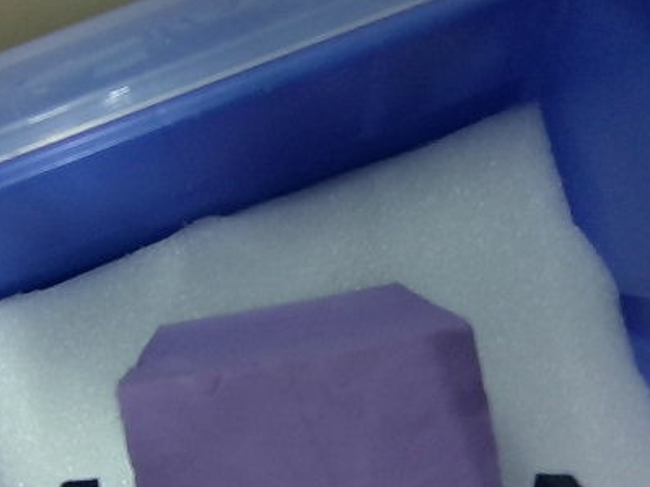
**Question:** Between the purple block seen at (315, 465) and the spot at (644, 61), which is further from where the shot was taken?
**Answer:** spot at (644, 61)

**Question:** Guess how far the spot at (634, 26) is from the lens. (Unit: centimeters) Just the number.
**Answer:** 14.0

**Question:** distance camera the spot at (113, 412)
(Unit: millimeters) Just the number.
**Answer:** 178

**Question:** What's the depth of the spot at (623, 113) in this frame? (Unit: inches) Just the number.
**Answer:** 6.1

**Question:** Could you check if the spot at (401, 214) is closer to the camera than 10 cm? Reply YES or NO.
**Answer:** NO

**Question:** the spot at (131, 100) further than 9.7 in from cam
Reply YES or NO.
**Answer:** NO

